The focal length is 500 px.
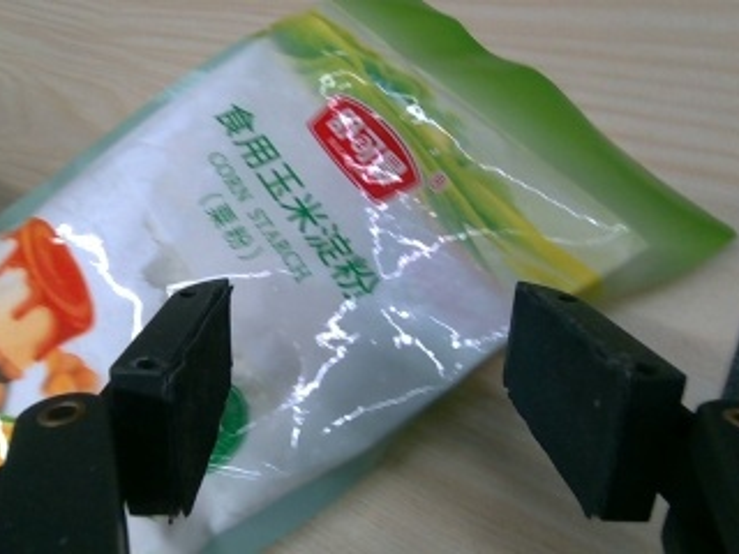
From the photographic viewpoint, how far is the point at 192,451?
0.073 meters

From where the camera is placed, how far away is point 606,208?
0.135m

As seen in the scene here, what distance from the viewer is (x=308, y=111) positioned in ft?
0.511

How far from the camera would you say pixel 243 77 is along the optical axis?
0.515 ft

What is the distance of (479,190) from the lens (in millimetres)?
142

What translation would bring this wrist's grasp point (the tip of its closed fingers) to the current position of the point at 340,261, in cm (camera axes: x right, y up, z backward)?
(-0.6, 1.1, -2.1)

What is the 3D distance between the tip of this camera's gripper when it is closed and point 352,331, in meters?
0.017

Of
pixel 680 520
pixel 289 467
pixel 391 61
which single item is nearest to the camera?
pixel 680 520

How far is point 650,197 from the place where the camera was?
0.140 meters

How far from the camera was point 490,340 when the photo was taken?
0.126 metres

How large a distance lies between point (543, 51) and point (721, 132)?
0.057 metres

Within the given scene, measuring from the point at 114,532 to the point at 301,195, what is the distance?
10.7 centimetres

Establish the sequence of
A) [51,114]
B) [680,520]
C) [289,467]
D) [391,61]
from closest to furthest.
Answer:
[680,520], [289,467], [391,61], [51,114]

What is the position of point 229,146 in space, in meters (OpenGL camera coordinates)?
(-0.041, 0.038, -0.144)

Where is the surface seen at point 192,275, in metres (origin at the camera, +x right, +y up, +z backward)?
(-0.045, 0.000, -0.124)

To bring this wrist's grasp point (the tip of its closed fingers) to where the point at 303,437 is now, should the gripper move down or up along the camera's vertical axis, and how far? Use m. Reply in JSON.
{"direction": "down", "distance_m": 0.032}

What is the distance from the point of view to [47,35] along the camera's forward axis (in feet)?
0.772

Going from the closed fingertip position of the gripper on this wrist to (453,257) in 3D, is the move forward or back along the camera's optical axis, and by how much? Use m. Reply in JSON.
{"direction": "forward", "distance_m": 0.023}

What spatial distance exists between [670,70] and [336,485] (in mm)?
155

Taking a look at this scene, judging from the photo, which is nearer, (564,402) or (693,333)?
(564,402)

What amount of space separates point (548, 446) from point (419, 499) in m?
0.052

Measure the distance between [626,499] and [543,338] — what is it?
27 millimetres

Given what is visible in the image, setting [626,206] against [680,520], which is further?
[626,206]

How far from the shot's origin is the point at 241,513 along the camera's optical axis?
0.116 metres

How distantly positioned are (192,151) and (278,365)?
0.067m

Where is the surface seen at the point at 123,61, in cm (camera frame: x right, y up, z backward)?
(-11.1, 9.7, -21.5)

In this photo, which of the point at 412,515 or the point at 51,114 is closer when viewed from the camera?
the point at 412,515
